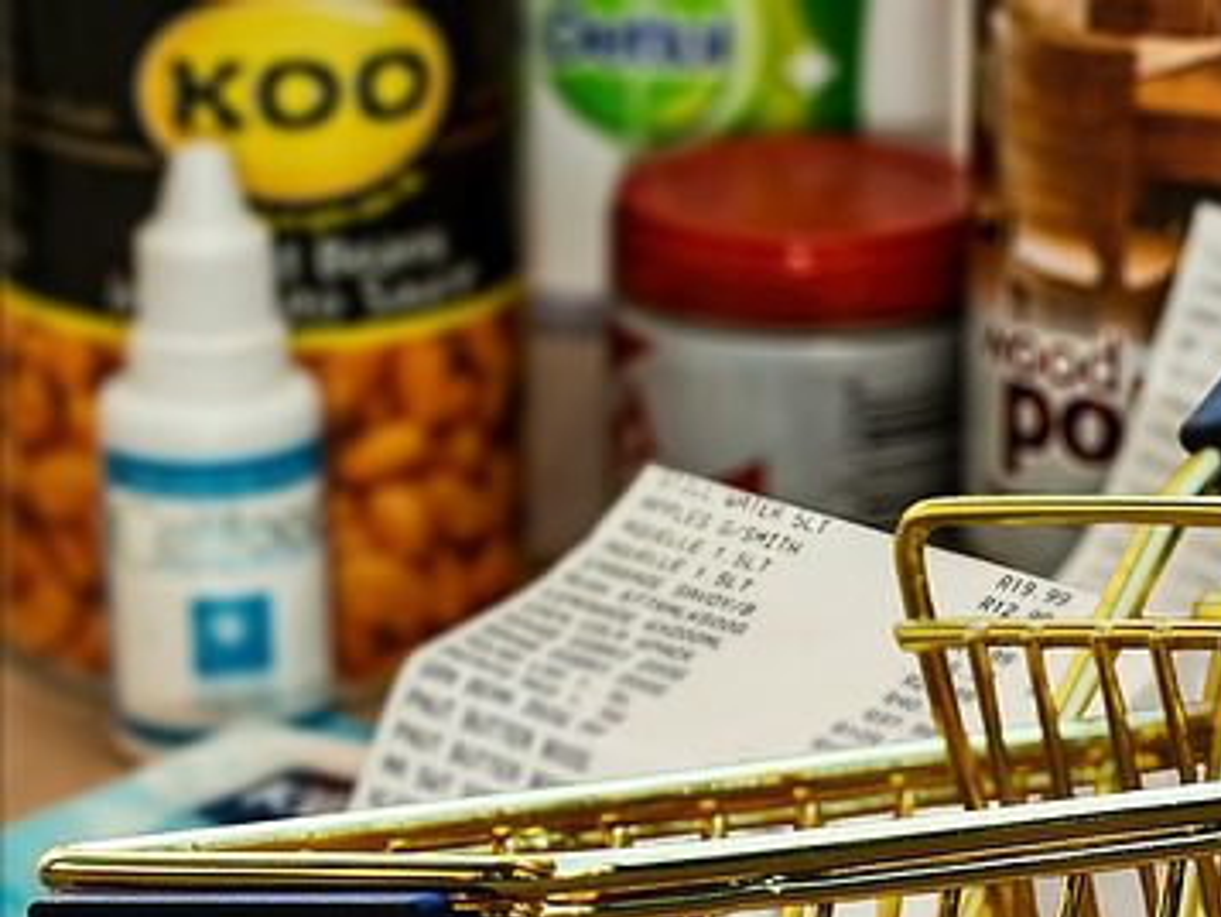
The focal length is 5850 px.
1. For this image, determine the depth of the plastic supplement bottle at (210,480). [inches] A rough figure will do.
The distance from the camera to the plastic supplement bottle at (210,480) is 30in.
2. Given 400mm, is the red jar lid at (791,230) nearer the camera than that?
No.
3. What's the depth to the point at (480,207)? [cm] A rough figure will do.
The camera is separated from the point at (480,207) by 81cm.
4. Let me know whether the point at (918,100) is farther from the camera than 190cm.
No.
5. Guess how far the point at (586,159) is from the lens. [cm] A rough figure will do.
The point at (586,159) lies at roughly 84cm from the camera.
